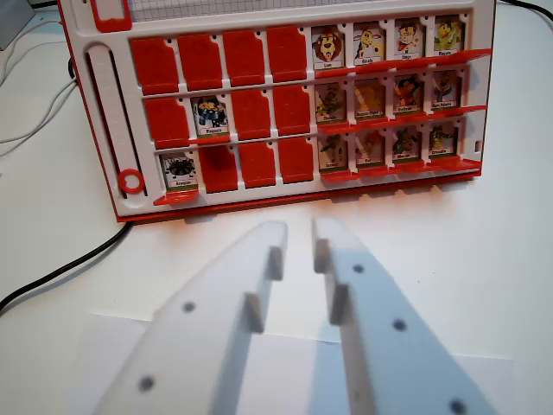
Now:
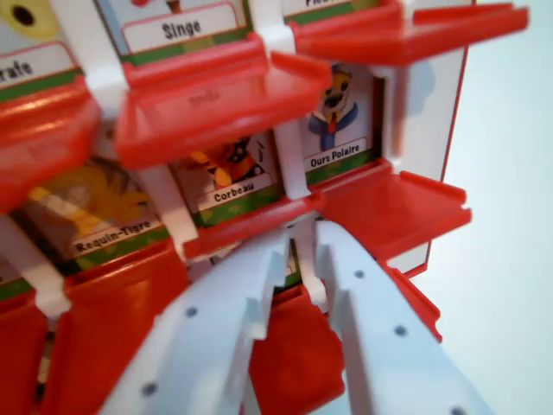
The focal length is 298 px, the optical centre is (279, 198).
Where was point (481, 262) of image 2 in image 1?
[514, 184]
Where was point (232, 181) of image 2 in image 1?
[405, 104]
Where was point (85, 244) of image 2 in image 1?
[360, 113]
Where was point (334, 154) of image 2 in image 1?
[441, 104]
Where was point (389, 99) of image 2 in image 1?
[463, 84]
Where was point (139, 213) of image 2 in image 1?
[377, 108]
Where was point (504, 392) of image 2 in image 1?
[525, 242]
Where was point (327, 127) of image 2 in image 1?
[440, 93]
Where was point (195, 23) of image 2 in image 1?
[410, 56]
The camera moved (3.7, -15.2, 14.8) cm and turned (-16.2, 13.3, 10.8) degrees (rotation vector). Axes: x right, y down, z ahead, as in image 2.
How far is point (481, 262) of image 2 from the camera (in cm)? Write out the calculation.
In image 1: (514, 184)
Lens distortion: small
With the camera's turn undone = (514, 184) rotated by (16.2, -13.3, -10.8) degrees = (416, 69)
Shift in y = 69 - 262 = -193 px
Pixels from centre = 69 - 198 = -129 px
Depth = (focal length * move down - pixels from centre * move ahead) / shift = (298 * (-15.2) - (-129) * 14.8) / (-193) = (-4529.6 - (-1909.2)) / (-193) = -2620.4 / (-193) = 13.6 cm
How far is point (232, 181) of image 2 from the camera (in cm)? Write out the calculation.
In image 1: (405, 104)
Lens distortion: small
With the camera's turn undone = (405, 104) rotated by (16.2, -13.3, -10.8) degrees = (313, -9)
Shift in y = -9 - 181 = -190 px
Pixels from centre = -9 - 198 = -207 px
Depth = (focal length * move down - pixels from centre * move ahead) / shift = (298 * (-15.2) - (-207) * 14.8) / (-190) = (-4529.6 - (-3063.6)) / (-190) = -1466 / (-190) = 7.7 cm
